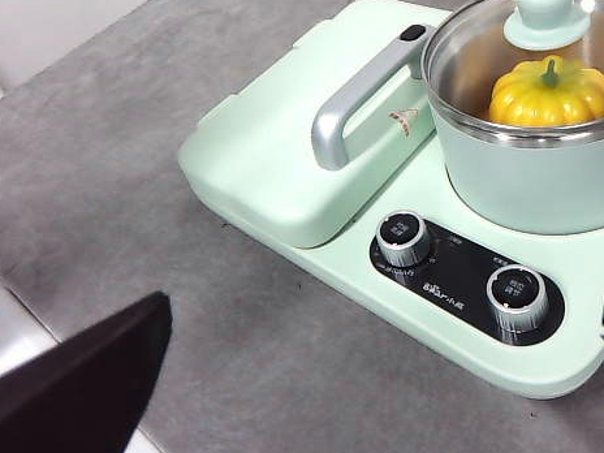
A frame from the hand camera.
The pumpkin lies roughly two hundred ninety-seven millimetres from the fingertips.
